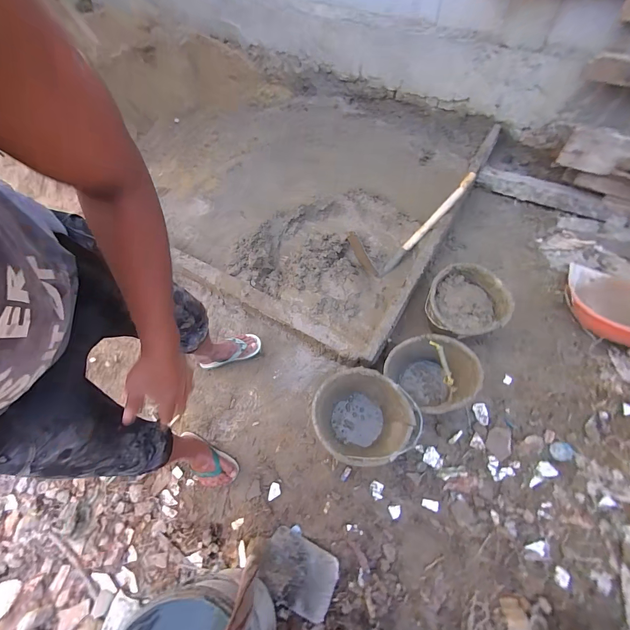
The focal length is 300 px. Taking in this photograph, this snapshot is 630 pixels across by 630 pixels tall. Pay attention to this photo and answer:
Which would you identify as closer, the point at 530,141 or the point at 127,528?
the point at 127,528

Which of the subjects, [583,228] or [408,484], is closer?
[408,484]

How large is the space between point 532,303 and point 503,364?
34.3 cm

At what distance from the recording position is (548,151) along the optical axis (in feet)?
5.84

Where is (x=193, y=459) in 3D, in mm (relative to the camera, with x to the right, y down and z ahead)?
(-414, 491, 1020)

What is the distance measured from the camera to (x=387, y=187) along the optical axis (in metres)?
1.94

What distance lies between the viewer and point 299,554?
921 millimetres

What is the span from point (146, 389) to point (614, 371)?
158.2 centimetres

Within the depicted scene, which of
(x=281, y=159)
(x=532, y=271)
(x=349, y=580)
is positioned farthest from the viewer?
(x=281, y=159)

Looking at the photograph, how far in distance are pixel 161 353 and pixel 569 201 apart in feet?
6.59

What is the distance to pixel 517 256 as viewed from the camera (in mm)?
1451

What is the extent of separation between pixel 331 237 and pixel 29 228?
1.24 metres

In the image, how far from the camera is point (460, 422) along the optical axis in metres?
1.09

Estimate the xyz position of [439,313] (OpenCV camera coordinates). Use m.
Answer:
(0.460, -0.007, 1.109)

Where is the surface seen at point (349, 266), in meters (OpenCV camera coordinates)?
(0.160, -0.221, 1.381)

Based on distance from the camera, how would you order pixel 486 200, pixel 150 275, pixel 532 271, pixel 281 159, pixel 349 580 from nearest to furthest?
pixel 150 275 → pixel 349 580 → pixel 532 271 → pixel 486 200 → pixel 281 159

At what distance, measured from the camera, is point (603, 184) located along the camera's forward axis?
143.4cm

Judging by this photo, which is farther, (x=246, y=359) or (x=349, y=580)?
(x=246, y=359)

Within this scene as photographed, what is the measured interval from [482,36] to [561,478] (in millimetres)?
2149

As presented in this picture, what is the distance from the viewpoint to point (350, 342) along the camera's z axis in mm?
1118

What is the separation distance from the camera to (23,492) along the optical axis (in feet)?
3.47

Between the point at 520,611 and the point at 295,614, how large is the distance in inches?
24.69

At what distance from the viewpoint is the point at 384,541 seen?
3.091ft
